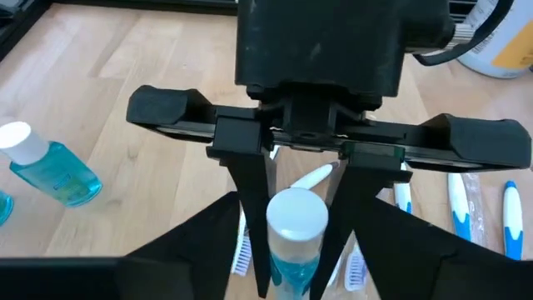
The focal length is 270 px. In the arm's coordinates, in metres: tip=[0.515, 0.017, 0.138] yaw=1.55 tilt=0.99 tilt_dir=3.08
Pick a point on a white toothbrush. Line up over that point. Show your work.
White toothbrush: pixel (400, 198)
Where the gripper would land: (293, 199)
Error right in the picture ≈ 0.123 m
Error up in the picture ≈ 0.067 m
Picture right, in the arm's axes = (cos(yaw), sin(yaw)) = (cos(1.55), sin(1.55)) = (0.021, 1.000)
Picture up, in the arm's axes = (-sin(yaw), cos(yaw)) = (-1.000, 0.021)
Move = error right × picture right + error up × picture up = 0.123 × (0.021, 1.000) + 0.067 × (-1.000, 0.021) = (-0.064, 0.124) m
Target = tip + move = (0.515, 0.017) + (-0.064, 0.124) = (0.451, 0.141) m
Distance to move = √((-0.064)² + 0.124²) = 0.140 m
Lined up already (within 0.02 m)? 0.140 ≥ 0.02, so no
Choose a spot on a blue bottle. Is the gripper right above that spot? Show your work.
Blue bottle: pixel (45, 163)
Where the gripper would land: (293, 199)
Error right in the picture ≈ -0.163 m
Error up in the picture ≈ 0.057 m
Picture right, in the arm's axes = (cos(yaw), sin(yaw)) = (cos(1.55), sin(1.55)) = (0.021, 1.000)
Picture up, in the arm's axes = (-sin(yaw), cos(yaw)) = (-1.000, 0.021)
Move = error right × picture right + error up × picture up = -0.163 × (0.021, 1.000) + 0.057 × (-1.000, 0.021) = (-0.060, -0.162) m
Target = tip + move = (0.515, 0.017) + (-0.060, -0.162) = (0.455, -0.145) m
Distance to move = √((-0.060)² + (-0.162)²) = 0.173 m
Lined up (within 0.02 m)? 0.173 ≥ 0.02, so no
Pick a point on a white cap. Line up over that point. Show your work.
White cap: pixel (22, 146)
Where the gripper would land: (293, 199)
Error right in the picture ≈ -0.166 m
Error up in the picture ≈ 0.057 m
Picture right, in the arm's axes = (cos(yaw), sin(yaw)) = (cos(1.55), sin(1.55)) = (0.021, 1.000)
Picture up, in the arm's axes = (-sin(yaw), cos(yaw)) = (-1.000, 0.021)
Move = error right × picture right + error up × picture up = -0.166 × (0.021, 1.000) + 0.057 × (-1.000, 0.021) = (-0.060, -0.165) m
Target = tip + move = (0.515, 0.017) + (-0.060, -0.165) = (0.455, -0.148) m
Distance to move = √((-0.060)² + (-0.165)²) = 0.176 m
Lined up already (within 0.02 m)? 0.176 ≥ 0.02, so no
